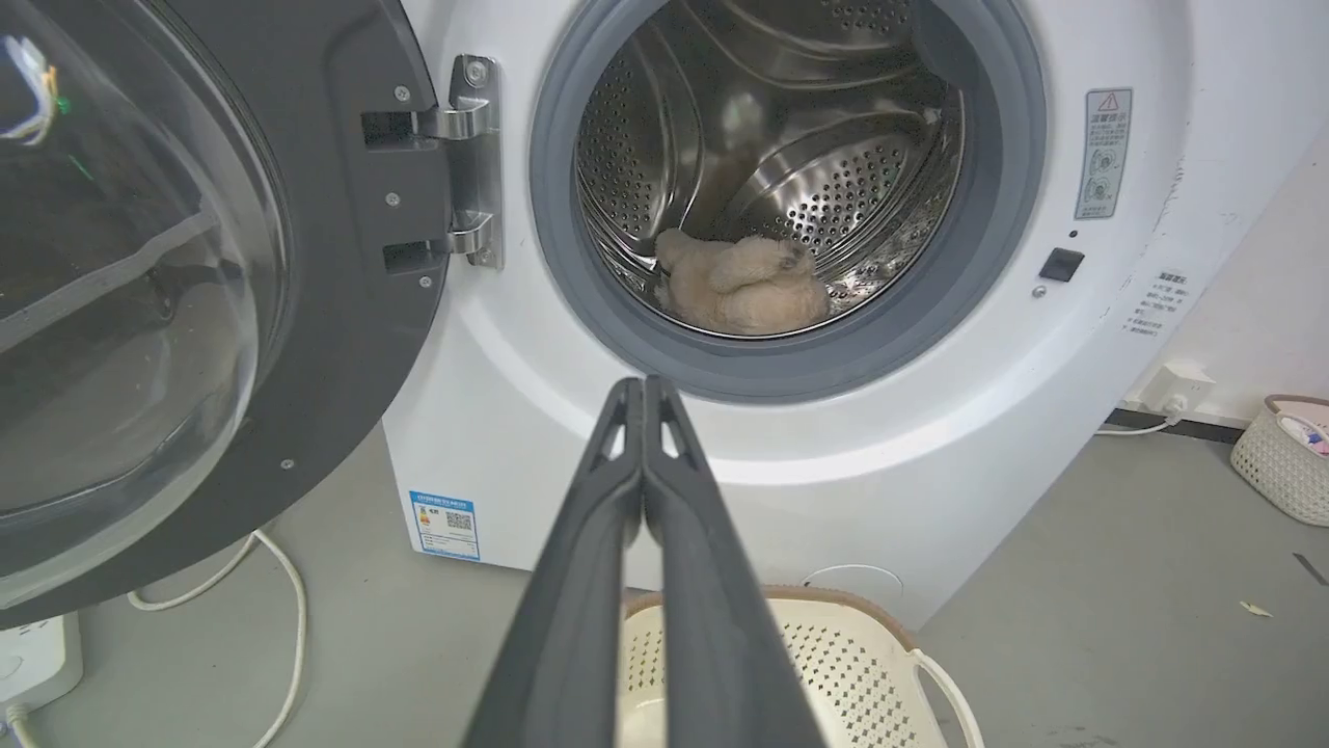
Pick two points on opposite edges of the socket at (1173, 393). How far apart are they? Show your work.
True size ≈ 12.2 cm
Endpoints: (1158, 413), (1197, 364)
Apparent size = √((1197 - 1158)² + (413 - 364)²) = 63 px
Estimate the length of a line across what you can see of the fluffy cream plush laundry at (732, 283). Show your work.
True size ≈ 20.1 cm
Endpoints: (667, 278), (827, 292)
Apparent size = √((827 - 667)² + (292 - 278)²) = 161 px
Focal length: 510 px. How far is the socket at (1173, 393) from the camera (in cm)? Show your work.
Distance = focal length · true size / apparent size = 510 · 12.2 / 63 = 98.8 cm
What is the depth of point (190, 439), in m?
0.238
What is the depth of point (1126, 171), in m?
0.310
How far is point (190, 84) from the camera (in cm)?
21.4
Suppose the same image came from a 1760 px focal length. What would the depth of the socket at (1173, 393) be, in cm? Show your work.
Distance = focal length · true size / apparent size = 1760 · 12.2 / 63 = 340.8 cm
